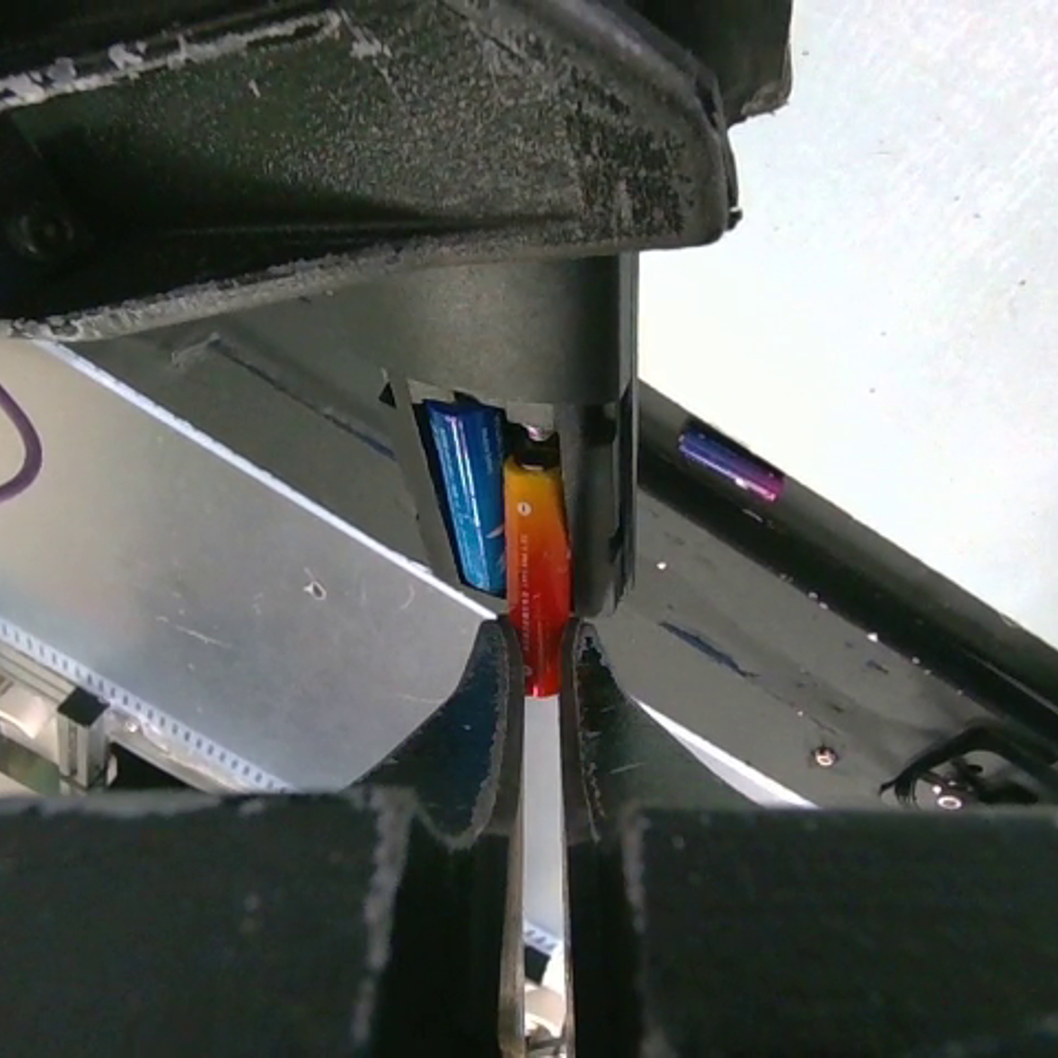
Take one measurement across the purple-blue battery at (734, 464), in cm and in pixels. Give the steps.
Physical size ~ 4.4 cm
Endpoints: (680, 436), (781, 490)
Size in the image = sqrt((781 - 680)**2 + (490 - 436)**2) = 115 px
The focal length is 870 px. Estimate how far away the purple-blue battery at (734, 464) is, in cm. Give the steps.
Depth = focal length * physical size / size in the image = 870 * 4.4 / 115 = 33.3 cm
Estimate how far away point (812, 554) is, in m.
0.349
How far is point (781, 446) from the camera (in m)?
0.307
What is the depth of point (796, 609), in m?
0.357
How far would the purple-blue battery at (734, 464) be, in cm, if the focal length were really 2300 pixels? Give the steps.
Depth = focal length * physical size / size in the image = 2300 * 4.4 / 115 = 88.0 cm
